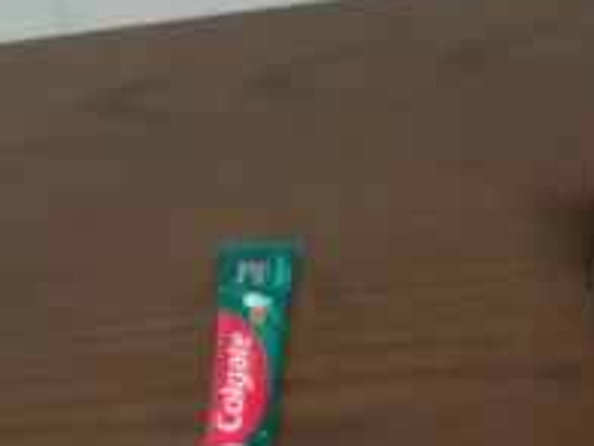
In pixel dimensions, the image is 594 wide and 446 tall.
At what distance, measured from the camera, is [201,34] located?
596 millimetres

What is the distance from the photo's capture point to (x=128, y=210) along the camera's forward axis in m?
0.451

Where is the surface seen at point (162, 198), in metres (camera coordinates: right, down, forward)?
(-0.060, -0.012, 0.455)

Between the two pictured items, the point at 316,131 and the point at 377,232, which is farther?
the point at 316,131

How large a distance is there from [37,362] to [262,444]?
10.6 cm

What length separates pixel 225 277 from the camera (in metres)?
0.383

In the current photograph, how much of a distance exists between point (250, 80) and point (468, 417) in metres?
0.269

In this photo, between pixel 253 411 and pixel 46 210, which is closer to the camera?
pixel 253 411

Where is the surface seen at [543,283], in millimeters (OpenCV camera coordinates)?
(97, 23, 380)

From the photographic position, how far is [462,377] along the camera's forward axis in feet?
1.130

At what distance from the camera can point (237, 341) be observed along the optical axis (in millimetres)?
343

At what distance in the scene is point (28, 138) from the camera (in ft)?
1.676

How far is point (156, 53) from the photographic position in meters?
0.582

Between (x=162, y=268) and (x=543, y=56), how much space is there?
25.3 centimetres

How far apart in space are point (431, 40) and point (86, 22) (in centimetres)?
21.3

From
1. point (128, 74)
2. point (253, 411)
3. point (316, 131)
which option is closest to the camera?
point (253, 411)

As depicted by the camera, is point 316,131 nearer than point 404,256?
No

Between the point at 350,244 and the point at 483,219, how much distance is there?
58 millimetres

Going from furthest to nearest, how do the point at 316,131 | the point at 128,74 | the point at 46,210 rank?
the point at 128,74 > the point at 316,131 > the point at 46,210

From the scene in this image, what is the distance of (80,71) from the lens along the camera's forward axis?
568 millimetres

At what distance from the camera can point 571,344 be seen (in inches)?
13.86

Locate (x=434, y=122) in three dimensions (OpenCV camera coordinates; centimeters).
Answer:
(7.0, -5.0, 48.7)

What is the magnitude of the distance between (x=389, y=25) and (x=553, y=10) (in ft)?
0.333
